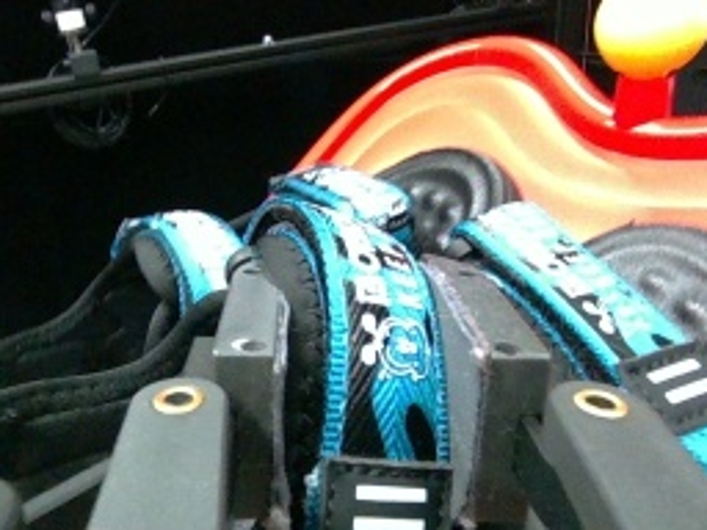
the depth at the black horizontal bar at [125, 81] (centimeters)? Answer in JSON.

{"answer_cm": 97.6}

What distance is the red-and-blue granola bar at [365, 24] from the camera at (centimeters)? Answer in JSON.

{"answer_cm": null}

